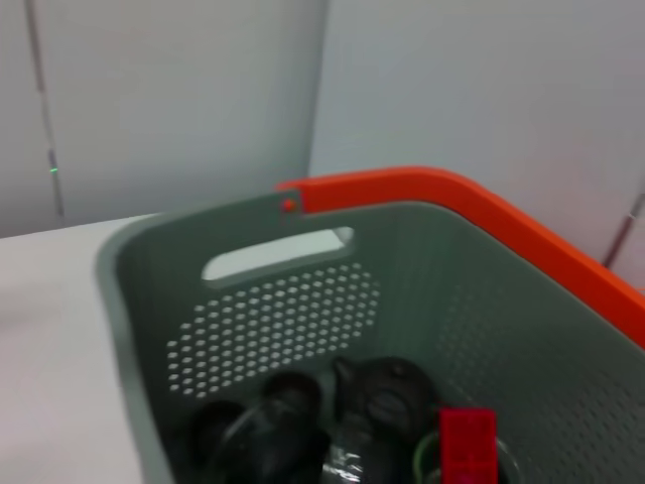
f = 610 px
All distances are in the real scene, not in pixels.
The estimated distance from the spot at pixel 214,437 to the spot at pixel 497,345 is 21 centimetres.
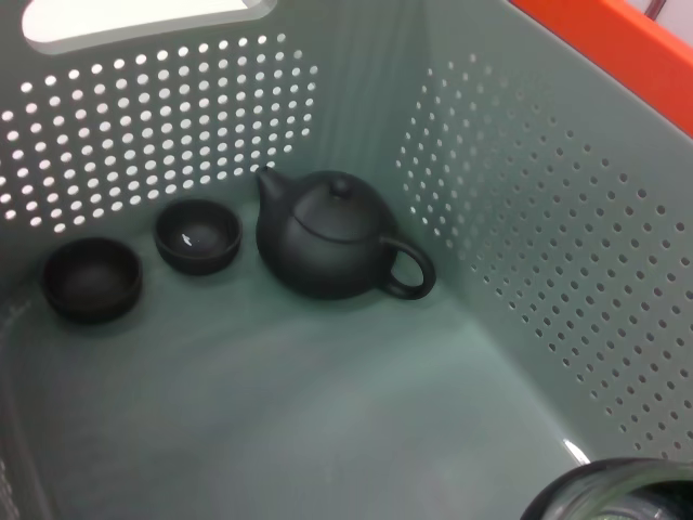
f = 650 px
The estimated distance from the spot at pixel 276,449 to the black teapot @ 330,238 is 12 centimetres.
